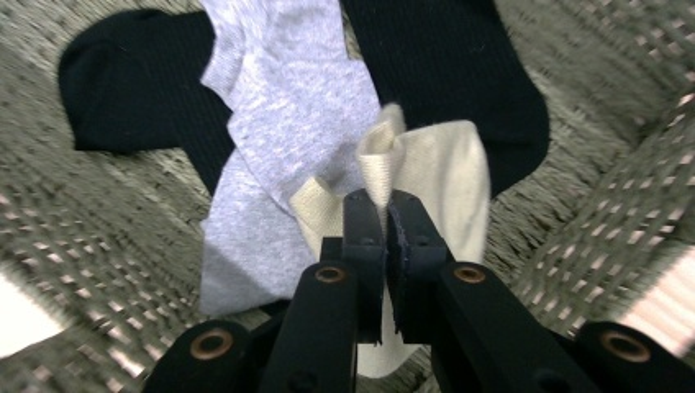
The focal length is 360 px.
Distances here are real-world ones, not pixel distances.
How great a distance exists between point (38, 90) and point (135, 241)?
0.100 metres

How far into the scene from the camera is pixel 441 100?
18.0cm

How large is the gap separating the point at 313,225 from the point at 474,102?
3.99 inches

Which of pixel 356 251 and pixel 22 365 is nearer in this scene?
pixel 356 251

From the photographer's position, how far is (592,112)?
7.26 inches

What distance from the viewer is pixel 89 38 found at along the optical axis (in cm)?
18.3

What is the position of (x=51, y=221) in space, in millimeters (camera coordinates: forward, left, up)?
(174, 145, -13)

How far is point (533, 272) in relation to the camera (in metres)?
0.180

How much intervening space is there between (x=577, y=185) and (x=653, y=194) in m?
0.042

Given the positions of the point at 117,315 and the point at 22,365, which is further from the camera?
the point at 117,315

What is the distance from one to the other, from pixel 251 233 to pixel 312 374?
0.419ft

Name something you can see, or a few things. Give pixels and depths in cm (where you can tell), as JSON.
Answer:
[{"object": "cream sock", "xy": [443, 176]}, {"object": "black sock", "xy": [458, 81], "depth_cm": 18.0}, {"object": "grey sock", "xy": [279, 123], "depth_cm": 16.8}]

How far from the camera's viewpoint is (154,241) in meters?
0.200

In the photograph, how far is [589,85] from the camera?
0.603 ft

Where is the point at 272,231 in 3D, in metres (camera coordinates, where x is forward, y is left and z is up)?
(0.172, 0.036, -0.017)

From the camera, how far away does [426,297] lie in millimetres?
82

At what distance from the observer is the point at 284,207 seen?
167 mm

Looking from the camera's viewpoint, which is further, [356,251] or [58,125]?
[58,125]
